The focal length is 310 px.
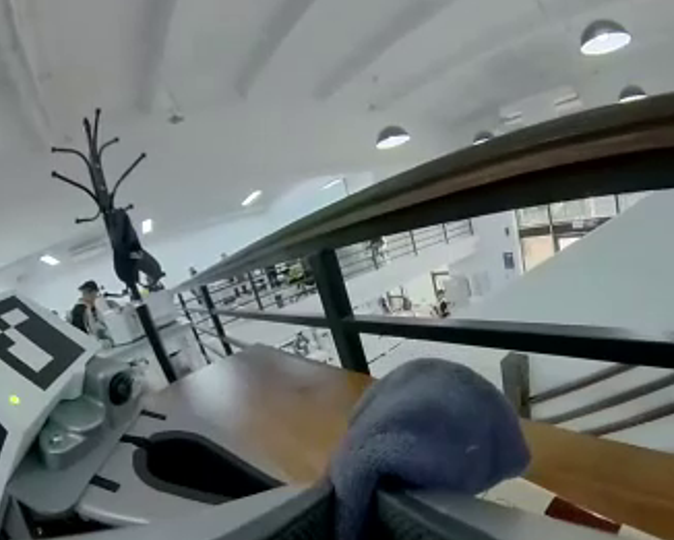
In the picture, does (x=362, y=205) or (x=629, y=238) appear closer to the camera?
(x=362, y=205)

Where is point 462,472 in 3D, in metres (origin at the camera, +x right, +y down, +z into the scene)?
(0.042, 0.067, 0.087)

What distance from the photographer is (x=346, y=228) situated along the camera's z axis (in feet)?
1.83

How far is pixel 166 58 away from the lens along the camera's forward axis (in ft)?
12.13

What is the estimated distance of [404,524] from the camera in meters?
0.07

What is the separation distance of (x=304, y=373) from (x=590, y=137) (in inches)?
23.54

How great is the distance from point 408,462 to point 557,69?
7.23m

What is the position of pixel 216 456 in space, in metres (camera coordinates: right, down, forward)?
(-0.073, 0.107, 0.158)

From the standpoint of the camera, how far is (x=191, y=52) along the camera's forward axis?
12.417 ft

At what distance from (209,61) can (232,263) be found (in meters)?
4.42

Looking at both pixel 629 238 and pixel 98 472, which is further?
pixel 629 238

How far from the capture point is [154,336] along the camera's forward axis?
119.5 cm

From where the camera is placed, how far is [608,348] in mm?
265

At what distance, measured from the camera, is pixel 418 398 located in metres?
0.10

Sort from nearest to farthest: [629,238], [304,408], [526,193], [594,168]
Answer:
[594,168] < [526,193] < [304,408] < [629,238]

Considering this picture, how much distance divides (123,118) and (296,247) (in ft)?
18.06

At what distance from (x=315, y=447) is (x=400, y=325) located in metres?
0.27

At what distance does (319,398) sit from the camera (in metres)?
0.50

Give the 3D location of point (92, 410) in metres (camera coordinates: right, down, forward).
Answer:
(-0.124, 0.065, 0.124)

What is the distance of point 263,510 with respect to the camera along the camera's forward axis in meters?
0.07

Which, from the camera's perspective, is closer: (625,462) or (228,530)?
(228,530)

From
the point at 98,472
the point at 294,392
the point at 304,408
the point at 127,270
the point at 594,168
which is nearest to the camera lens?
the point at 98,472

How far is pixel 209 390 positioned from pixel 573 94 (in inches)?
304.14
